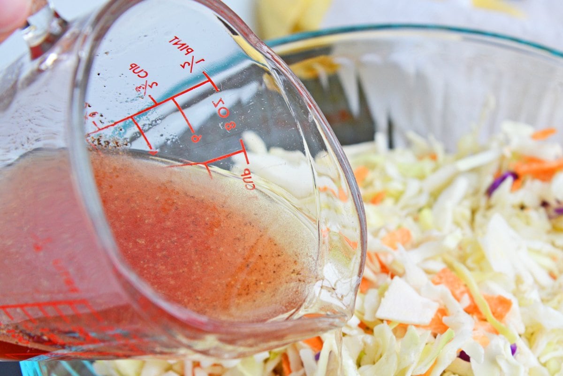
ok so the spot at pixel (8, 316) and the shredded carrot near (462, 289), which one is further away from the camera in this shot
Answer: The shredded carrot near (462, 289)
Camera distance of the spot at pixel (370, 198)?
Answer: 32.1cm
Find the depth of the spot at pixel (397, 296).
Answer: 25.2cm
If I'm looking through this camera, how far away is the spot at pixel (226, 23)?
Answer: 22.5cm
